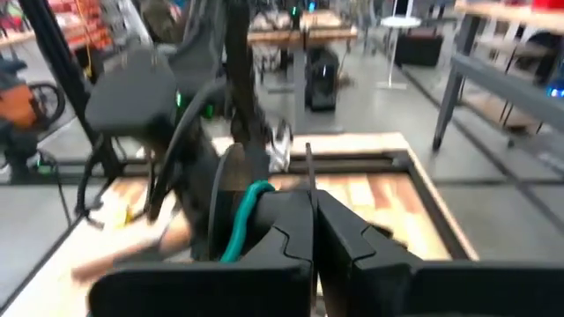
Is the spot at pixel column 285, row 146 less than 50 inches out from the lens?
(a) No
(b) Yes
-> b
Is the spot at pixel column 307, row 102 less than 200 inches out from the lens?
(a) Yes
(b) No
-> a
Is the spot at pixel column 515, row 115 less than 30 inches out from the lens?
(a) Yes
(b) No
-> b
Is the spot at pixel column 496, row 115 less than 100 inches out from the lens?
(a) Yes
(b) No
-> a
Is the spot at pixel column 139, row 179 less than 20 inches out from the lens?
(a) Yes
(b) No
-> b
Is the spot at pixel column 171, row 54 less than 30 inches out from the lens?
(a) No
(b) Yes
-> b
